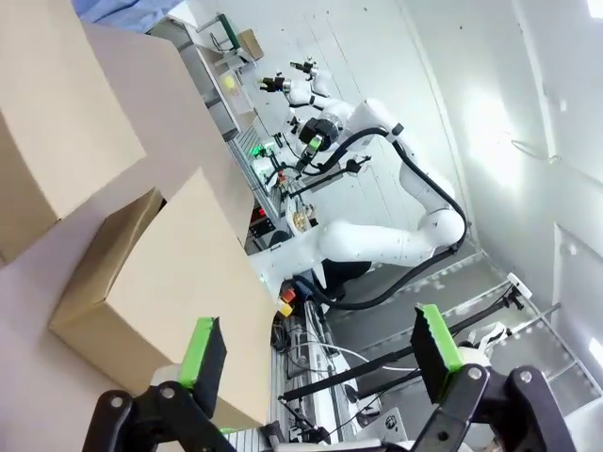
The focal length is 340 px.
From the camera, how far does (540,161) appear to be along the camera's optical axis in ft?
6.799

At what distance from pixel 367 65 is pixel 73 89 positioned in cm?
316.6

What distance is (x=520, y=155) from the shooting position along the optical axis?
228.8 cm

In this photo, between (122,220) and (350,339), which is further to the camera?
(350,339)

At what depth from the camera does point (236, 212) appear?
0.882 m

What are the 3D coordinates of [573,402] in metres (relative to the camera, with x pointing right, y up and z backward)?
(2.252, -1.420, -1.908)

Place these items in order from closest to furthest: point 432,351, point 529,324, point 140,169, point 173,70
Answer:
point 432,351 < point 140,169 < point 173,70 < point 529,324

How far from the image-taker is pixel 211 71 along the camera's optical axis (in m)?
1.669

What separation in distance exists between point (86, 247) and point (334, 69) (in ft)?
10.161

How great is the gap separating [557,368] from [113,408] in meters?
3.368

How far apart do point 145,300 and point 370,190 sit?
11.173 feet

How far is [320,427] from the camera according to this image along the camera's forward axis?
31.83 inches

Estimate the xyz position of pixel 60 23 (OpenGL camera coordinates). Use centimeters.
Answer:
(-23.5, 20.3, -22.8)

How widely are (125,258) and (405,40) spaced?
3363mm

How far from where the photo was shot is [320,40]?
2.826 meters

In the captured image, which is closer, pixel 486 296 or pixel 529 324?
pixel 529 324

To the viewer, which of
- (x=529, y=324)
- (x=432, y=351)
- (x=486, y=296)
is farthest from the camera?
(x=486, y=296)

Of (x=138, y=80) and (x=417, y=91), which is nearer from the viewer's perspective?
(x=138, y=80)

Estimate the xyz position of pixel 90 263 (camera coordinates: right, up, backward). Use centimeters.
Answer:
(-19.4, -3.0, -27.4)

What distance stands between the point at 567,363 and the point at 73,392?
3.414 metres

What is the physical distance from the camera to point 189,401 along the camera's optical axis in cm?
8.7

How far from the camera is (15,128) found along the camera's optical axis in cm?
16.6

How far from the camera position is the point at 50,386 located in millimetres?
201
